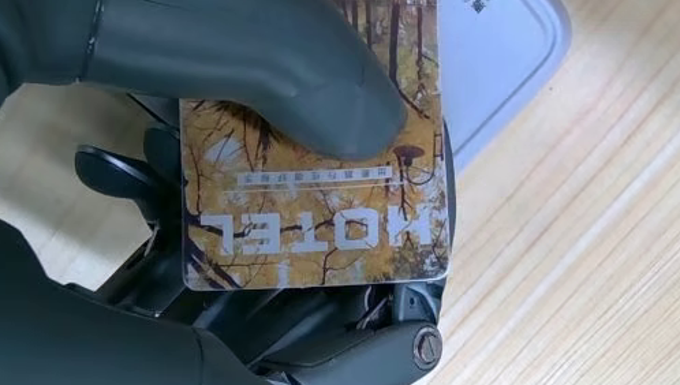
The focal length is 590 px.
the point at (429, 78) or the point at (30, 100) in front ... The point at (429, 78).
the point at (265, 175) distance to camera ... 12.6 cm.
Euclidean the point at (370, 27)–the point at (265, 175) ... 3.9 cm.
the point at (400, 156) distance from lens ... 12.7 cm.
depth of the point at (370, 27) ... 12.7 cm.
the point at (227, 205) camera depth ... 12.6 cm.
